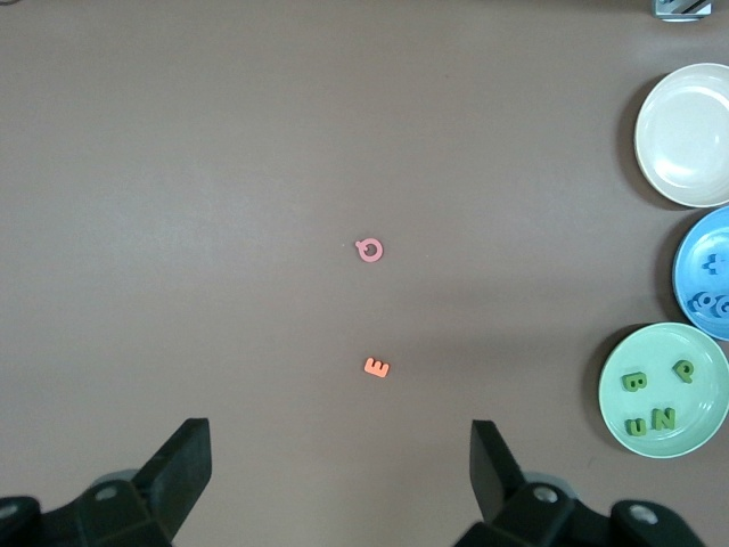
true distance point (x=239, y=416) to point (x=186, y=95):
45.4 centimeters
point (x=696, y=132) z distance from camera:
63.6 centimeters
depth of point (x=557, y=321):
64.4 centimeters
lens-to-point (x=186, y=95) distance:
60.1 centimeters
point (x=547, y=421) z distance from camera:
65.0 centimeters
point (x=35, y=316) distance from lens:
60.5 centimeters
